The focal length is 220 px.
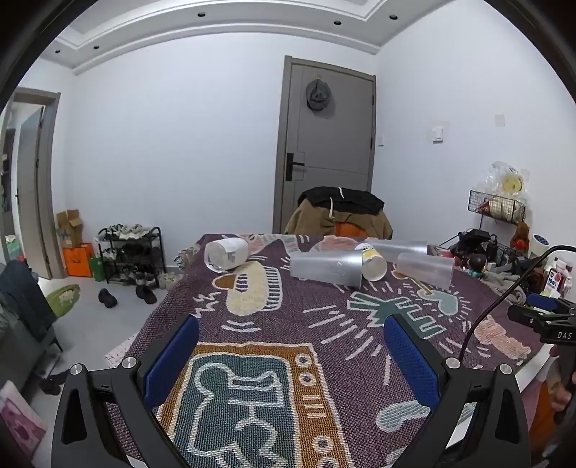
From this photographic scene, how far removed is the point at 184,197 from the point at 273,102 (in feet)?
3.601

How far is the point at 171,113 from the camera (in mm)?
1420

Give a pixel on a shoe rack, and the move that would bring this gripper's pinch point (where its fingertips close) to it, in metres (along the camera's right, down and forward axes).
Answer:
(130, 255), offset (-1.379, 0.013, 1.422)

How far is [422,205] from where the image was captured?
4.099ft

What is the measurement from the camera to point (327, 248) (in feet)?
2.119

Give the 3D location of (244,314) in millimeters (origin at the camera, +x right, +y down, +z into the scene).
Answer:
(-74, 104, 343)

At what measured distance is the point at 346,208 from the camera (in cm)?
124.2

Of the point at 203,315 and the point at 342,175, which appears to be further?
the point at 342,175

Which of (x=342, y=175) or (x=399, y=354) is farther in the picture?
(x=342, y=175)

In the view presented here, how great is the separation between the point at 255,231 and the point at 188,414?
1793mm

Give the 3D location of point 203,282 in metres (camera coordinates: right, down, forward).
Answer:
(-0.169, 0.064, 0.410)

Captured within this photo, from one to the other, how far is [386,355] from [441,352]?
0.325ft

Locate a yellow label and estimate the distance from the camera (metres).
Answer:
(372,260), 0.472 metres

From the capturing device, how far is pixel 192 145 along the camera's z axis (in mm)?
1561

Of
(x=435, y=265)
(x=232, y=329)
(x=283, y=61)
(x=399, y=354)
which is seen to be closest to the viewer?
(x=399, y=354)

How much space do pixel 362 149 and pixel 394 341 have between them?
2045 millimetres

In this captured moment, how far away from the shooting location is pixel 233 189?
5.761 feet

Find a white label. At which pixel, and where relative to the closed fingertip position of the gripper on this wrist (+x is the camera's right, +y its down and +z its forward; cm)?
[226,253], offset (-13.3, -2.7, 32.2)

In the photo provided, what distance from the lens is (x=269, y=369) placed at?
0.789 feet

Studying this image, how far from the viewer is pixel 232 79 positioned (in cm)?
141.0
